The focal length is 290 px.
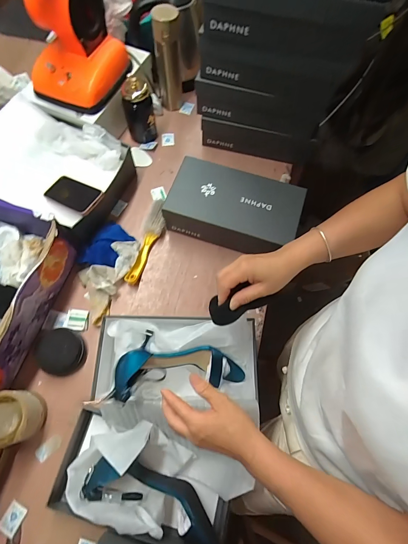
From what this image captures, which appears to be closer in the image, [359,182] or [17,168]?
[17,168]

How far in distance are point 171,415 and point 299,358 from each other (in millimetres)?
224

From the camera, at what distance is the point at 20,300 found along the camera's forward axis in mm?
531

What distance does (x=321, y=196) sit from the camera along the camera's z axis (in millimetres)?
1101

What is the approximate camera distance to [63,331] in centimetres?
61.7

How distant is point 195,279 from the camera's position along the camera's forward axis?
0.69 m

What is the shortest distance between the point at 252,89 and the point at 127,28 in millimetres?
441

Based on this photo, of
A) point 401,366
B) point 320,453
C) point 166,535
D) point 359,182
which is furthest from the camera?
point 359,182

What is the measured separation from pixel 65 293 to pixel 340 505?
0.64 metres

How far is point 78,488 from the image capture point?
1.634 ft

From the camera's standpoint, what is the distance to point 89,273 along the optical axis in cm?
64.4

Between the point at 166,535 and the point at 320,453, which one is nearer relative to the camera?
the point at 320,453

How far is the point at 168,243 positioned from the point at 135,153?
290mm

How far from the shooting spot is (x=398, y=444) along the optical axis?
0.24m

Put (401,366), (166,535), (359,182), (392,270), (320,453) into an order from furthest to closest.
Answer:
(359,182), (166,535), (320,453), (392,270), (401,366)

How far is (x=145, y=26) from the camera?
31.90 inches

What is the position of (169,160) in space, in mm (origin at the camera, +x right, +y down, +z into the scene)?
(-95, -311, 818)

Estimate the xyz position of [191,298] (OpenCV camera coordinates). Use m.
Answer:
(-0.028, 0.061, 0.673)

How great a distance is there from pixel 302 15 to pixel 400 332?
0.56 metres

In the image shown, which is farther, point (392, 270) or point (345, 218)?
point (345, 218)

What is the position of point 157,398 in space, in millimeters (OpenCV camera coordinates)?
(-81, 220, 509)

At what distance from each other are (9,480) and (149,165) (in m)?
0.76

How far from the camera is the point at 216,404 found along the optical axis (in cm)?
39.6
